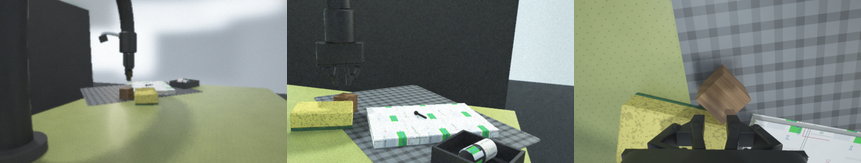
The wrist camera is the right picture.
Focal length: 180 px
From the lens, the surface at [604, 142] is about 0.231 meters away.
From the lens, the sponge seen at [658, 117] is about 0.180 meters away.
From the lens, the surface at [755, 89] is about 0.211 meters away.
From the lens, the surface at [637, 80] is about 0.206 meters away.
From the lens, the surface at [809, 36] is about 0.193 meters away.
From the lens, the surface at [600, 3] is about 0.180 meters away.
